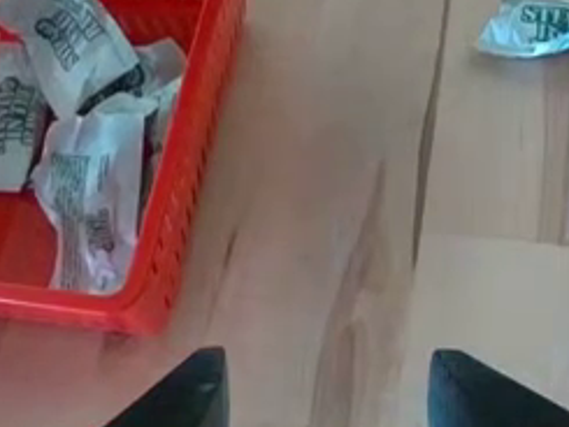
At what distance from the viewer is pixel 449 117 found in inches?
9.56

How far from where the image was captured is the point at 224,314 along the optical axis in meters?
0.220

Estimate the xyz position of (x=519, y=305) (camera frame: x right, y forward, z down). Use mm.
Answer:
(65, 209, 26)

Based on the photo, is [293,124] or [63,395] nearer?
[63,395]

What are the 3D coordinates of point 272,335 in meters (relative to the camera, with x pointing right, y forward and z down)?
(-0.004, 0.214, 0.035)

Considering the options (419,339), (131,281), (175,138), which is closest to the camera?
(131,281)

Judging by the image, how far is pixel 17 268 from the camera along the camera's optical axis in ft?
0.766

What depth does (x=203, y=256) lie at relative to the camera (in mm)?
230

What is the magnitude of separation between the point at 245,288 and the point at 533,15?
0.425ft

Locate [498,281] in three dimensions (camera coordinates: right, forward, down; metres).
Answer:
(0.060, 0.214, 0.020)

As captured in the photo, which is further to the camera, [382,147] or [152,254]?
[382,147]

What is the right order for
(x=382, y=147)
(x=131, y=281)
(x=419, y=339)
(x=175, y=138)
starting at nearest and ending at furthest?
(x=131, y=281)
(x=175, y=138)
(x=419, y=339)
(x=382, y=147)

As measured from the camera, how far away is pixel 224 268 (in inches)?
8.94

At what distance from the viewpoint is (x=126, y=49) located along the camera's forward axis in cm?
23.8

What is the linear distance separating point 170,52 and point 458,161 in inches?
3.80

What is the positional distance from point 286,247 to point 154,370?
0.175 ft

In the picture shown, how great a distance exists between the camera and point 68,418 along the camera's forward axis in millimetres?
210

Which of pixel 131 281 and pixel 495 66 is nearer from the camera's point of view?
pixel 131 281

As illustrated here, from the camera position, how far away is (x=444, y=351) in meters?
0.112

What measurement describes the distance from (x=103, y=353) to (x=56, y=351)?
1.5 centimetres

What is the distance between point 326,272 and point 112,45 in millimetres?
98

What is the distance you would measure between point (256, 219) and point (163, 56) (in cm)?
5.9

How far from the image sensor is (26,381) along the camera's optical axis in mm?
217
